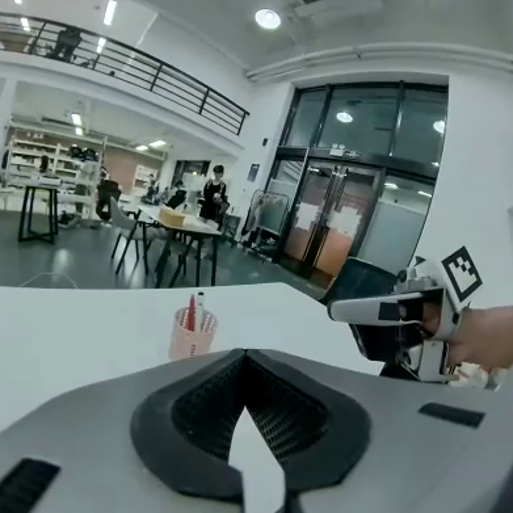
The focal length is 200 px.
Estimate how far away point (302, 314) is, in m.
0.753
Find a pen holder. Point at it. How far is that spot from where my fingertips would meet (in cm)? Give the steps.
Where the fingertips would meet: pixel (256, 343), depth: about 11.0 cm
Pen holder: pixel (186, 343), depth: about 34.1 cm
Ahead = object depth - fingertip depth = 34.1 - 11.0 = 23.1 cm
Right of the fingertips: about -11.1 cm
Down from the fingertips: about 11.4 cm
Straight-line distance = sqrt(ahead^2 + right^2 + down^2) = sqrt(23.1^2 + (-11.1)^2 + 11.4^2) = 28.0 cm
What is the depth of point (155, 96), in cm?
323.2
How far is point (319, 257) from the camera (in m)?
3.891
